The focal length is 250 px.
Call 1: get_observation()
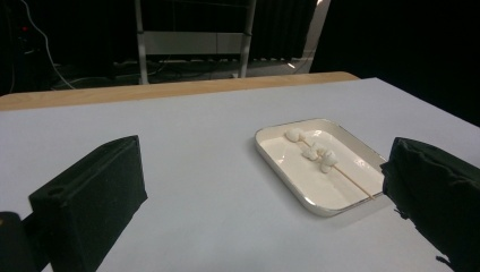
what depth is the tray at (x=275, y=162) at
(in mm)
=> 287
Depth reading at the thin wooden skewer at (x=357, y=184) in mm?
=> 279
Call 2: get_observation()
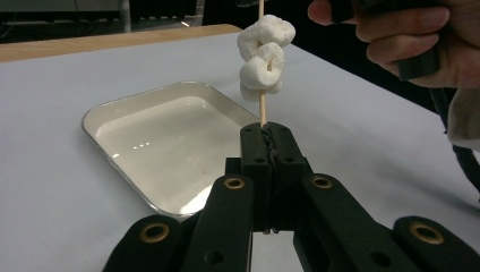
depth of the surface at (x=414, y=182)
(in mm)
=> 282
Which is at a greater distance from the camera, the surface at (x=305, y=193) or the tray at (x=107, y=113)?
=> tray at (x=107, y=113)
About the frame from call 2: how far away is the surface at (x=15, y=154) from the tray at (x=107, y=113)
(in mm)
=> 76
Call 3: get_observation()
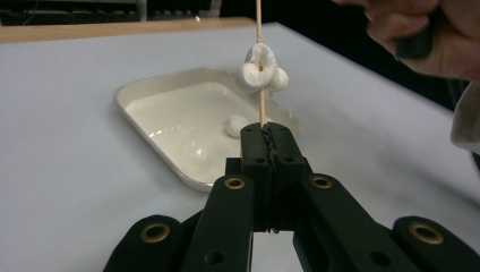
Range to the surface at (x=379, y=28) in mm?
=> 193
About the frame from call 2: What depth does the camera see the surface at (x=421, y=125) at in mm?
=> 402
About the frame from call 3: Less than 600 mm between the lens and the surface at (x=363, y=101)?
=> Yes.
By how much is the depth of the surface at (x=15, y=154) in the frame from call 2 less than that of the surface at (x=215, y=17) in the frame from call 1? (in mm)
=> 1533
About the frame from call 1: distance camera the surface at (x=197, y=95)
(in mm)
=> 438
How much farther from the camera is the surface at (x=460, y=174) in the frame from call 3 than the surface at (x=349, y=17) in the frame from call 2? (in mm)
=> 134
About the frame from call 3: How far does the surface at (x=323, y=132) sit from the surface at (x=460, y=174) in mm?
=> 184
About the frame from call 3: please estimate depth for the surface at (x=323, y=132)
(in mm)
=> 303
